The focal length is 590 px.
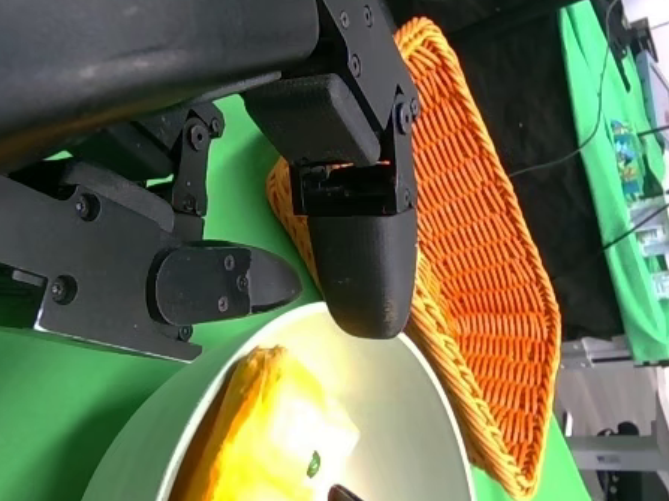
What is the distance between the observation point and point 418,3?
80.4cm

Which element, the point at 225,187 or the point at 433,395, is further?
the point at 225,187

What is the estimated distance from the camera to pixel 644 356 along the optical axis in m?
1.007

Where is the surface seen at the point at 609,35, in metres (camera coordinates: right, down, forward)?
(0.489, -0.383, 1.020)

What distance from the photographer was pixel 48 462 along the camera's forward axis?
0.227m

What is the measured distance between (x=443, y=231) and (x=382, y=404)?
21.1cm

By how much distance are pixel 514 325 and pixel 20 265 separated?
0.460 meters

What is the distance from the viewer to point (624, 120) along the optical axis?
0.980m

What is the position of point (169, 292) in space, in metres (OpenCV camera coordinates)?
(-0.030, 0.007, 0.106)

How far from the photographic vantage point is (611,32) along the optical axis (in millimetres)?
1040

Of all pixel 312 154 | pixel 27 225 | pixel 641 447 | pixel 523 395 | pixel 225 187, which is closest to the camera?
pixel 27 225

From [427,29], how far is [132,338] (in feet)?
1.104

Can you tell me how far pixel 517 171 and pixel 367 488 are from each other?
69.8 cm

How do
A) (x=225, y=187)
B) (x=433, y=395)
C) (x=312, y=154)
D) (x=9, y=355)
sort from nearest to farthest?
(x=312, y=154), (x=9, y=355), (x=433, y=395), (x=225, y=187)

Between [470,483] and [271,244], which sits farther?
[271,244]

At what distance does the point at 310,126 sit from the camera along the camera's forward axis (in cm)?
11.1

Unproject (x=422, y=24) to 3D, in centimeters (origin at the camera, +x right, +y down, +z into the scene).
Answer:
(5.8, -14.7, 37.6)

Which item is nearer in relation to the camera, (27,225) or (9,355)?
(27,225)

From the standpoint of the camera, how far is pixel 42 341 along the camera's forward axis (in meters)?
0.232

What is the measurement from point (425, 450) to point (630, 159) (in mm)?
829

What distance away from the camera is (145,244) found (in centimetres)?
10.4

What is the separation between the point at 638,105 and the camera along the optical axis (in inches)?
51.90

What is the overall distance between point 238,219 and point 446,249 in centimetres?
20.6
